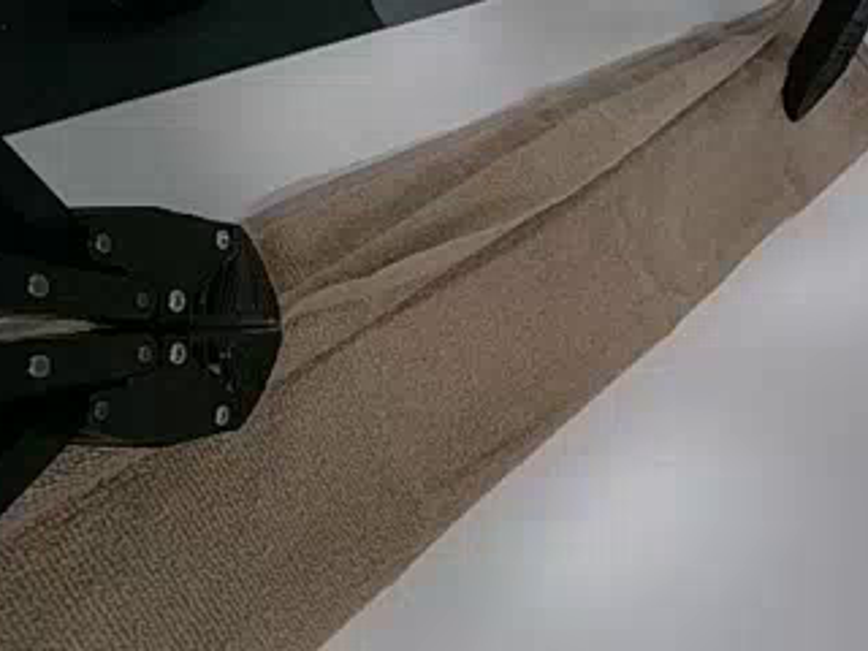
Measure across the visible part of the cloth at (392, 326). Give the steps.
Real span ~ 15.4 cm
Opposite edges: (280, 201), (516, 463)
Span in the image = sqrt((516 - 280)**2 + (463 - 201)**2) = 353 px
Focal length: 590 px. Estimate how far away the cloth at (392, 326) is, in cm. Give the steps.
Distance = focal length * real span / span in the image = 590 * 15.4 / 353 = 25.7 cm
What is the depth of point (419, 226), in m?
0.26
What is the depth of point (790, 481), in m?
0.42
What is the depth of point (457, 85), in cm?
29.7
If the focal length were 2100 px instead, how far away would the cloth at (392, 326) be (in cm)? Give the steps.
Distance = focal length * real span / span in the image = 2100 * 15.4 / 353 = 91.6 cm
